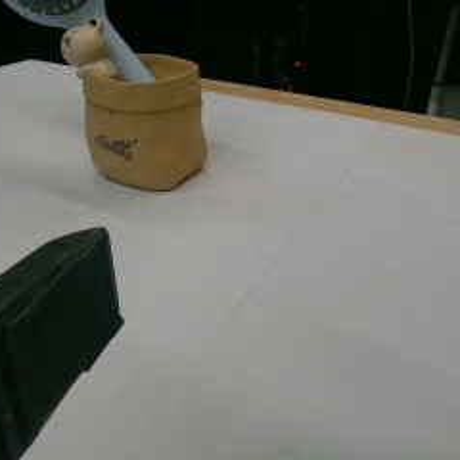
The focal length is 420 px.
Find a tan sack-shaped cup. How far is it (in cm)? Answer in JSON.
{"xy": [146, 138], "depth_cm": 26.9}
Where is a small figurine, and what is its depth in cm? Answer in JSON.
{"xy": [83, 48], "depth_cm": 25.4}
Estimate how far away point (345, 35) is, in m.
1.732
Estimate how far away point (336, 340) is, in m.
0.188
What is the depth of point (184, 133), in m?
0.283
